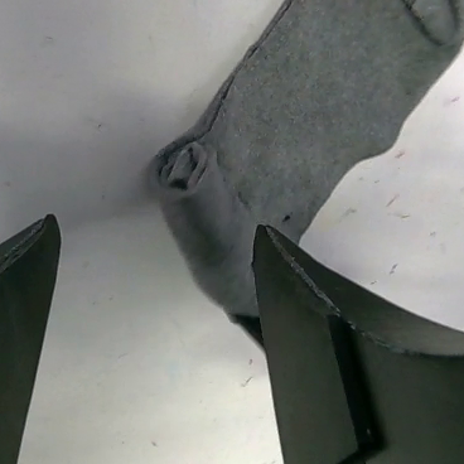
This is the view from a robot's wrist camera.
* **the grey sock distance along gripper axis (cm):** 7.6
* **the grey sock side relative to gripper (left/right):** right
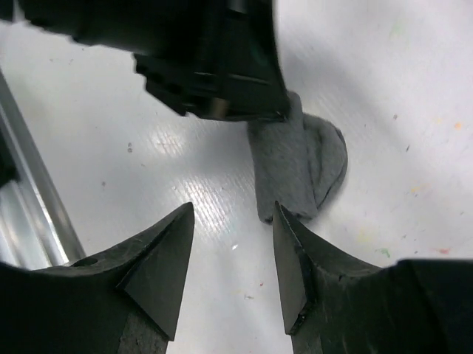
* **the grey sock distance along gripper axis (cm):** 6.2
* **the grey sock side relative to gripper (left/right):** right
